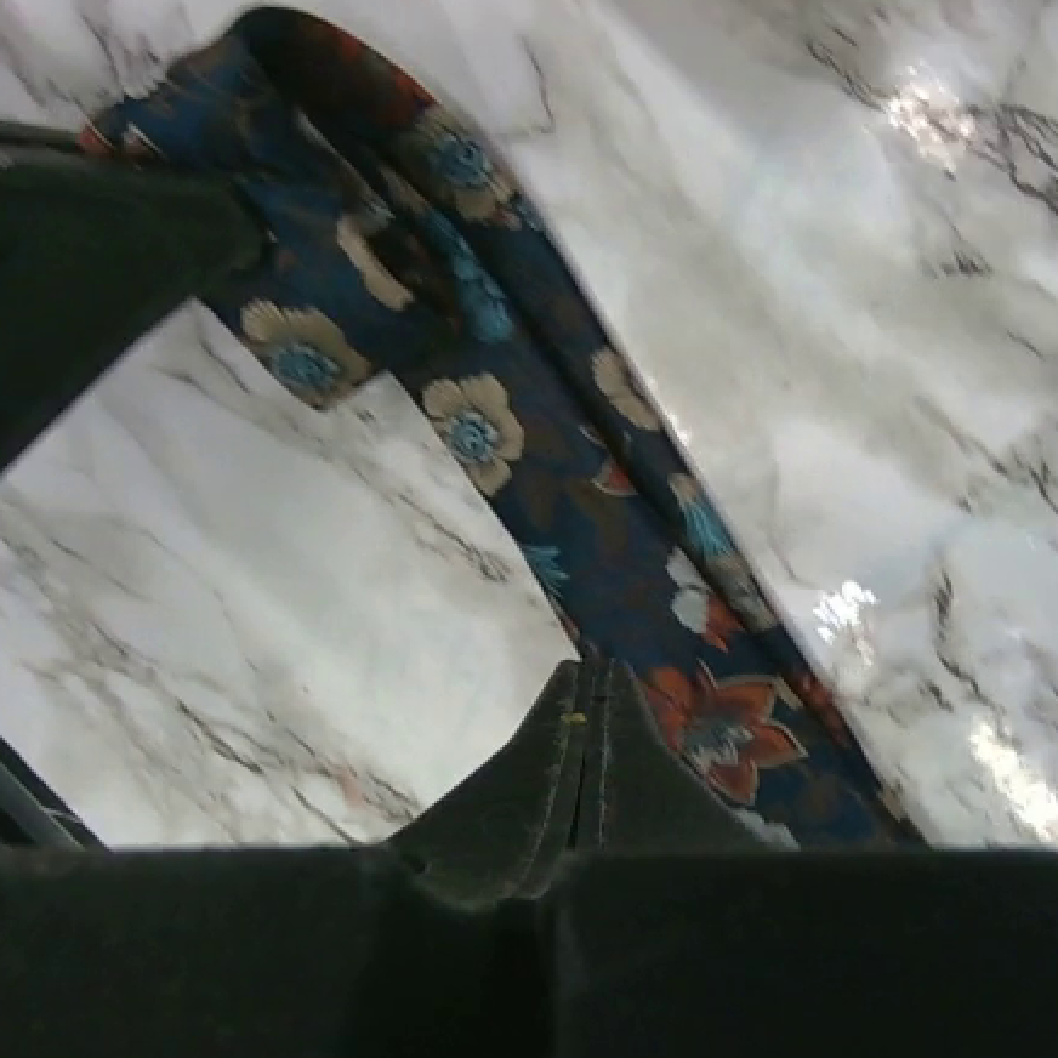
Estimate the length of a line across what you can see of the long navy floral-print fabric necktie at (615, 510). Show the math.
True size ≈ 19.1 cm
Opposite edges: (188, 56), (891, 803)
Size in the image = √((891 − 188)² + (803 − 56)²) = 1026 px
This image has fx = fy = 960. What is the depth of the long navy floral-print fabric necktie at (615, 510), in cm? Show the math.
Distance = focal length × true size ÷ size in the image = 960 × 19.1 ÷ 1026 = 17.9 cm
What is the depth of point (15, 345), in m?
0.15
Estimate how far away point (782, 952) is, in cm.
3.2
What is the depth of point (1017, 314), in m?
0.17
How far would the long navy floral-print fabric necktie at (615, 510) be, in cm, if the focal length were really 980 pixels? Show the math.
Distance = focal length × true size ÷ size in the image = 980 × 19.1 ÷ 1026 = 18.2 cm
